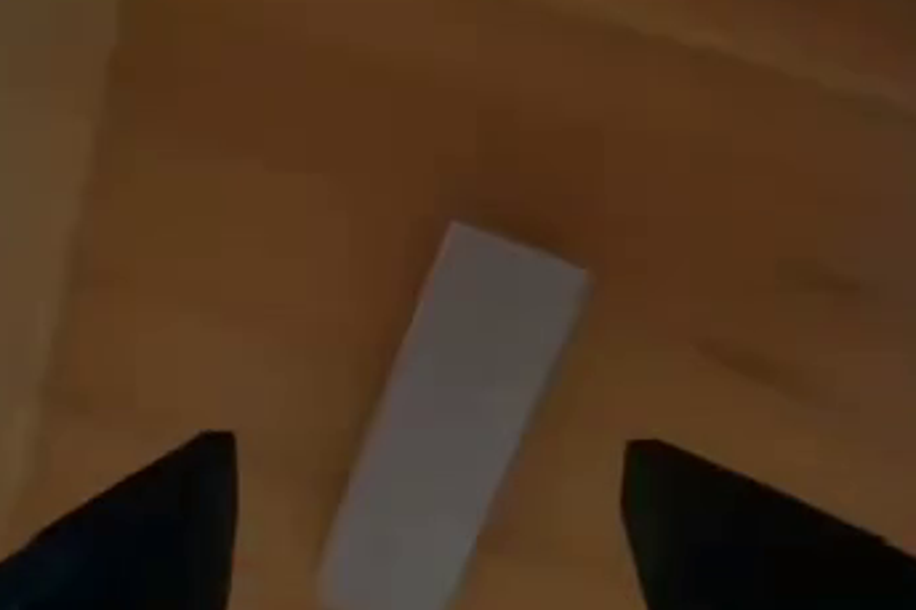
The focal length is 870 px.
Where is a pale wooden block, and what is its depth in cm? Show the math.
Position in the image: (504, 294)
Edge pixels: (378, 408), (508, 461)
Apparent size = sqrt((508 - 378)**2 + (461 - 408)**2) = 140 px
True size ~ 2.5 cm
Distance = focal length * true size / apparent size = 870 * 2.5 / 140 = 15.5 cm
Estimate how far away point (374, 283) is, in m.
0.165
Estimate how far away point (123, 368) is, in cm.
17.4
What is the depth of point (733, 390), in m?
0.163
